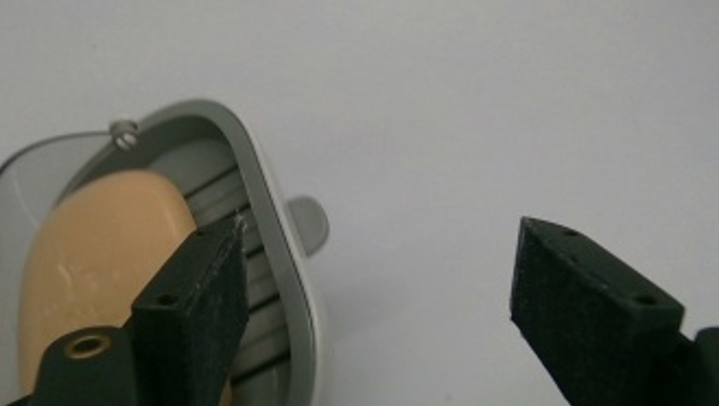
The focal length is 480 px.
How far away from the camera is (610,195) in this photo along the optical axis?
23.2 centimetres

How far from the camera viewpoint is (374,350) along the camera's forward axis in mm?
172

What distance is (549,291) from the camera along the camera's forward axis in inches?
3.40

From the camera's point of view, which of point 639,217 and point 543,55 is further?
point 543,55

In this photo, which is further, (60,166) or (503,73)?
(503,73)

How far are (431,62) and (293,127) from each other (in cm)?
9.6

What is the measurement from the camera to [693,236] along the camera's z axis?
0.728 feet

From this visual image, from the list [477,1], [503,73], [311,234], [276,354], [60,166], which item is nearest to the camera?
[276,354]

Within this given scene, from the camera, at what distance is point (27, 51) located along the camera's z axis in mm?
250

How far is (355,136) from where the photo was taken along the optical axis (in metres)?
0.237

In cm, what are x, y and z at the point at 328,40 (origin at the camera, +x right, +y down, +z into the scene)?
(-1.9, -9.5, 28.2)

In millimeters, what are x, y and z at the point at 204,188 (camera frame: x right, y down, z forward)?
(-53, -5, 158)

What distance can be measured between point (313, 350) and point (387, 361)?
5.3 centimetres

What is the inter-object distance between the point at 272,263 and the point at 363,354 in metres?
0.057

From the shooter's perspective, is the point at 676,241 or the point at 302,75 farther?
the point at 302,75

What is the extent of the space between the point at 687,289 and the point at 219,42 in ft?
0.856

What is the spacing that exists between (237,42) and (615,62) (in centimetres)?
22.5

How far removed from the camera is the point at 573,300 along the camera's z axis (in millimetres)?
80

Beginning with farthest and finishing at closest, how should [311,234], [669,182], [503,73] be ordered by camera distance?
[503,73] → [669,182] → [311,234]

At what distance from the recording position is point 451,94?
26.4 centimetres

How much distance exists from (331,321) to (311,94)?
0.419ft

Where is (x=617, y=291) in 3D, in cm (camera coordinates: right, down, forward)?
(3.8, 1.3, 7.2)

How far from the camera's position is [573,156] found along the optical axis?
0.803 ft
